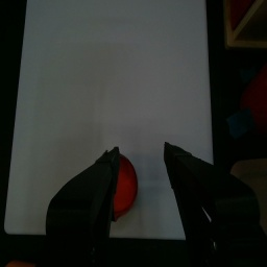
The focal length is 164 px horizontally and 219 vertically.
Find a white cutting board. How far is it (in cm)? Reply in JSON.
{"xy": [115, 73], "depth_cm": 23.7}
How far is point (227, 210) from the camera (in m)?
0.070
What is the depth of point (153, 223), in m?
0.210
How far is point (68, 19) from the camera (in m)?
0.249
